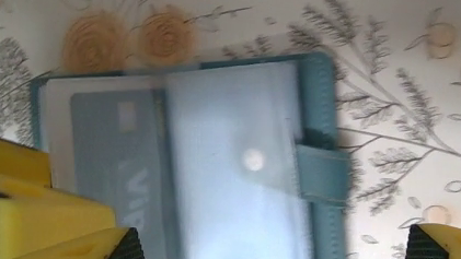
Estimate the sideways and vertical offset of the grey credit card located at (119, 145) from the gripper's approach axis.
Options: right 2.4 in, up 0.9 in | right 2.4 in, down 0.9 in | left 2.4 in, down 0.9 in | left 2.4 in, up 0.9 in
left 2.4 in, down 0.9 in
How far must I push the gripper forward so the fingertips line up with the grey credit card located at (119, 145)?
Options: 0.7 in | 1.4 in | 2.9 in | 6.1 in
2.9 in
